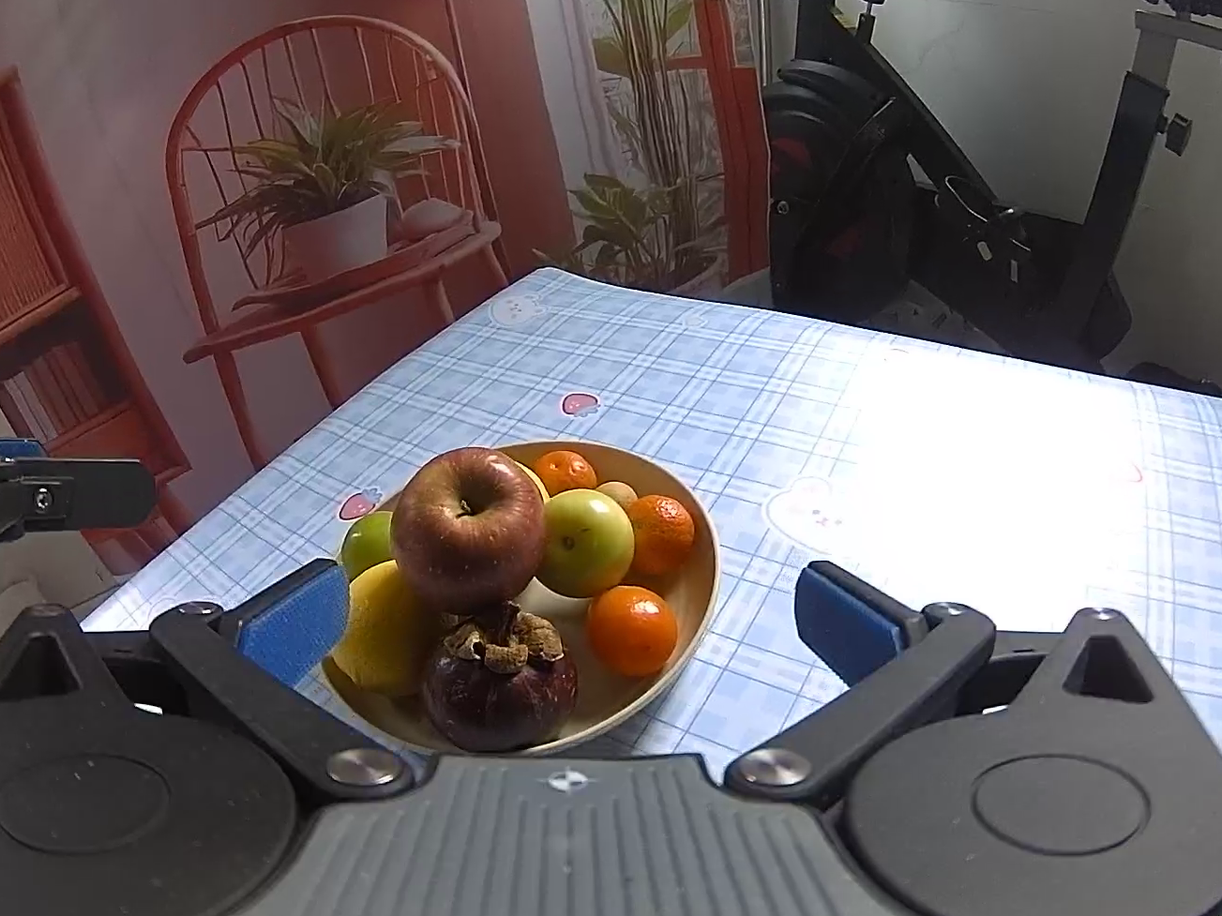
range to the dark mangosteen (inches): 9.2
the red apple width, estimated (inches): 2.4
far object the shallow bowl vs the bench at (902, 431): bench
